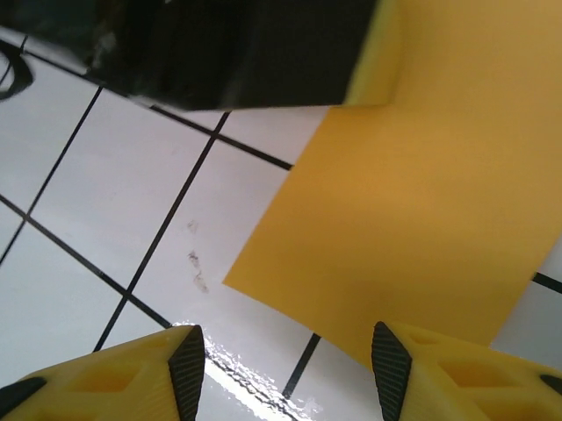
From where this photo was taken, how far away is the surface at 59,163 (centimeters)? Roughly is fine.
approximately 23 cm
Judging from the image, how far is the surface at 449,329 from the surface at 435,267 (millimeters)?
approximately 25 mm
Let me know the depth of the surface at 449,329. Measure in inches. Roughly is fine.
approximately 5 in
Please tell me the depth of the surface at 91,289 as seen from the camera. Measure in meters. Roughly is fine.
approximately 0.20 m
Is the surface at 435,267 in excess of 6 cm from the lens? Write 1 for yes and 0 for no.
1
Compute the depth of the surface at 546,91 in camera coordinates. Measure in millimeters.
approximately 128 mm
